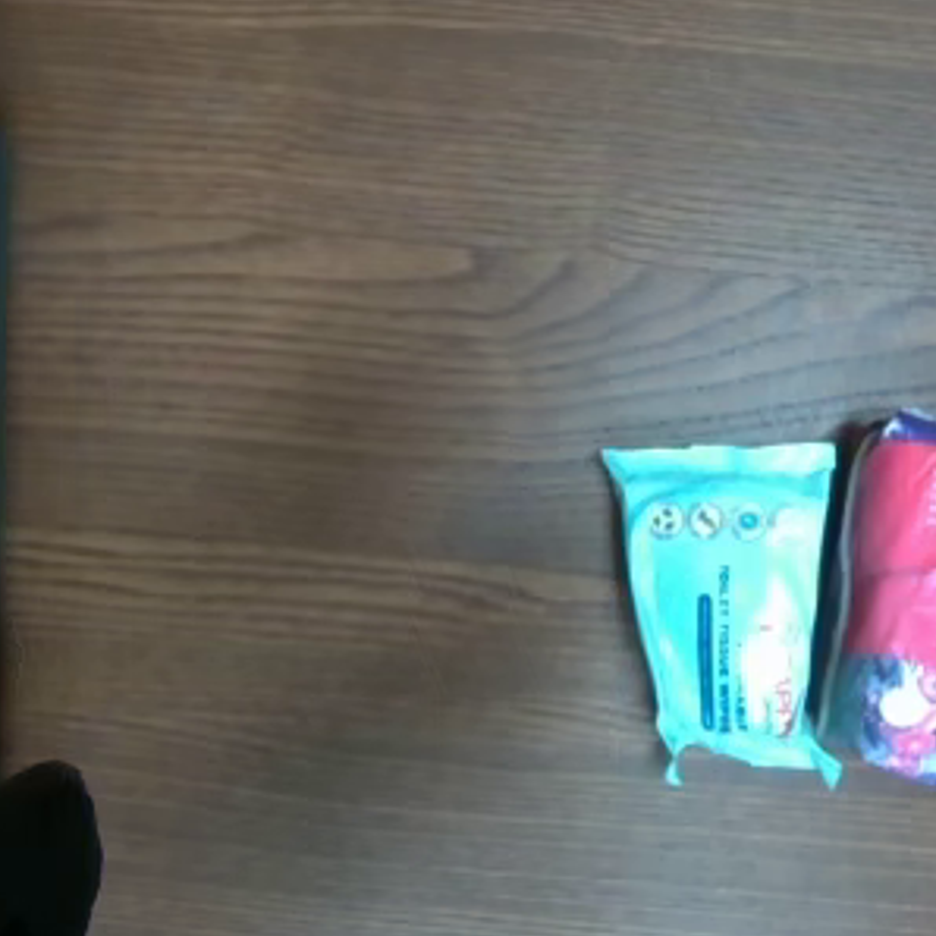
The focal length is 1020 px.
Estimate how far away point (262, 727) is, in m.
0.40
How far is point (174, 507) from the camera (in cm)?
39.6
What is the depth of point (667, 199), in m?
0.41
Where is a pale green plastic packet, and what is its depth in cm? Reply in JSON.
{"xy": [723, 504], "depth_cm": 38.0}
